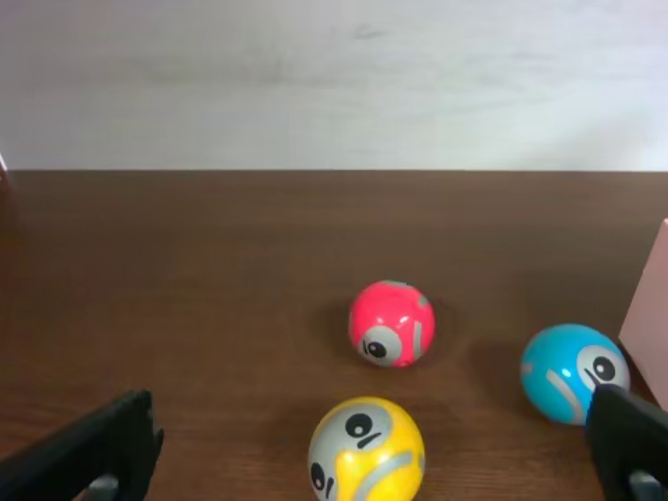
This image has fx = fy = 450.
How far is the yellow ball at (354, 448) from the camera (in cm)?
21.3
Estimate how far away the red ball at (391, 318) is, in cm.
29.6
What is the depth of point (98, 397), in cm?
29.9
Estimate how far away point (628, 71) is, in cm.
54.0
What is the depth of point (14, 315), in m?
0.372
